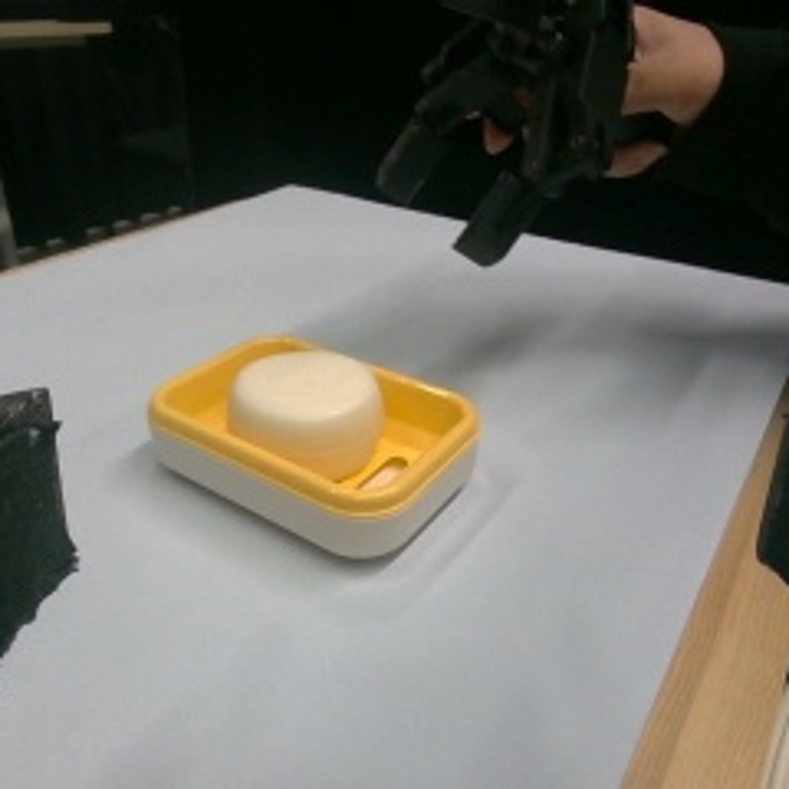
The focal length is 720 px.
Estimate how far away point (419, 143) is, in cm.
38.0
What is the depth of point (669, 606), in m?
0.261
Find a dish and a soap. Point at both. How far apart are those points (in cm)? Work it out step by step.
Dish: pixel (307, 478), depth ~ 26.5 cm
Soap: pixel (307, 409), depth ~ 28.6 cm
Difference across the image ~ 2.5 cm
Depth difference = 28.6 - 26.5 = 2.1 cm
Straight-line distance = sqrt(difference across the image**2 + depth difference**2) = sqrt(2.5**2 + 2.1**2) = 3.3 cm
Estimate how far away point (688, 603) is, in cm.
26.2
